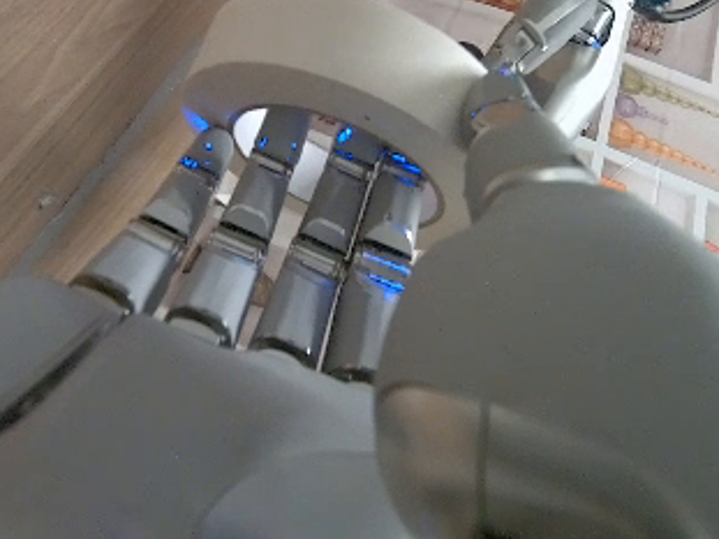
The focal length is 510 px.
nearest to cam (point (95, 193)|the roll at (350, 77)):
the roll at (350, 77)
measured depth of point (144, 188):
17.8 in
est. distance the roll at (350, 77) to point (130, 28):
11.0 in
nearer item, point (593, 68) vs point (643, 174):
point (593, 68)
